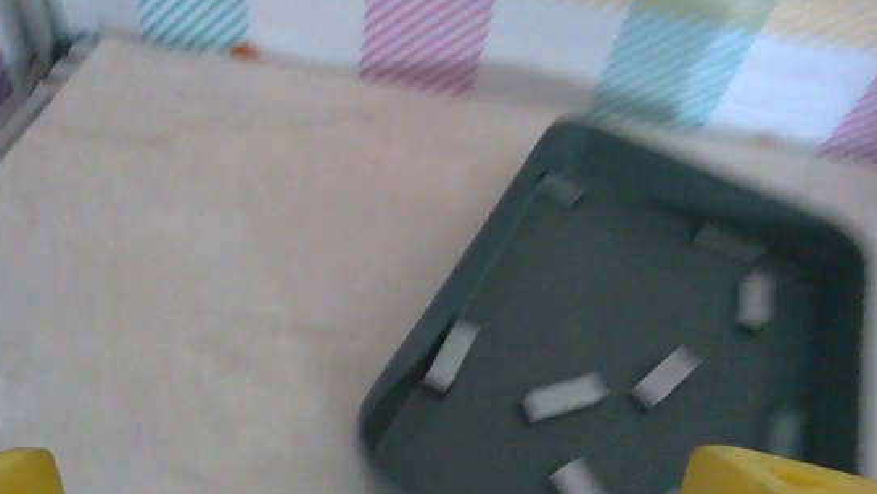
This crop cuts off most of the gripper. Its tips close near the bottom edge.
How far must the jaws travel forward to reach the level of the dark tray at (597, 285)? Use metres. The fingertips would draw even with the dark tray at (597, 285) after a forward move of 0.237 metres.
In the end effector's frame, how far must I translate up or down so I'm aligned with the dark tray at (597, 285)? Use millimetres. In the tool frame, the vertical correction needed to align with the dark tray at (597, 285) is 103 millimetres down.
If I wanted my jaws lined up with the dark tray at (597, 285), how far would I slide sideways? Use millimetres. Centering the tool tip on the dark tray at (597, 285) calls for a sideways translation of 129 millimetres to the right.
